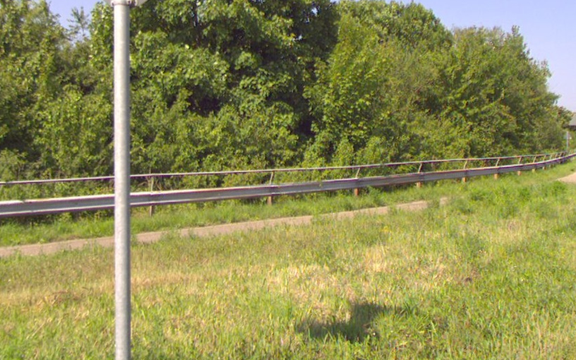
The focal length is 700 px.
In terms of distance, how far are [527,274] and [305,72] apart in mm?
17086

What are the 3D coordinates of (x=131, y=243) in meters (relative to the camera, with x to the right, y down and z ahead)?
(-2.59, 1.03, 11.45)

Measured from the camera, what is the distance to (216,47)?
24.5 meters

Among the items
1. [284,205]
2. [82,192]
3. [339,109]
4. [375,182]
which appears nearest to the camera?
[82,192]

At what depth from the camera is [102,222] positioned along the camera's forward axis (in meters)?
14.8

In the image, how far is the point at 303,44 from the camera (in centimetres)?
2606

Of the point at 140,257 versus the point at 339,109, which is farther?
the point at 339,109

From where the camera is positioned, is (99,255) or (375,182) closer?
(99,255)

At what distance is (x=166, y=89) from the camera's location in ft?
73.5

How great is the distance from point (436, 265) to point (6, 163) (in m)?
10.2

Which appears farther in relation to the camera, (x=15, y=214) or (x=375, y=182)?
(x=375, y=182)

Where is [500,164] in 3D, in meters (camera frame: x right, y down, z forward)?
(9.81, -0.72, 34.03)

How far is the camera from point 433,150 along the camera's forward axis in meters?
29.1

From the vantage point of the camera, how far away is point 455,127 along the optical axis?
106 feet

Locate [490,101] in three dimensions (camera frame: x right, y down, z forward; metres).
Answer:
(11.17, -4.25, 40.43)

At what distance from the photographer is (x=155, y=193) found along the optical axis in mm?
15997

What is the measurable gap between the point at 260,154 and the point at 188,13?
6.84 meters

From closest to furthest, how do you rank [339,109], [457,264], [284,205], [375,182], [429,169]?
[457,264]
[284,205]
[375,182]
[339,109]
[429,169]

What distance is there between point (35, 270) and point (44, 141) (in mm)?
7237

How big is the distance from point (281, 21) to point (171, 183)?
7.88m

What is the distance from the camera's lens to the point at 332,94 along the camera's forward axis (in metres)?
23.4

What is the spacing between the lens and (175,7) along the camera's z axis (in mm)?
23225

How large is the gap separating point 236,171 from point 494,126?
1988 centimetres
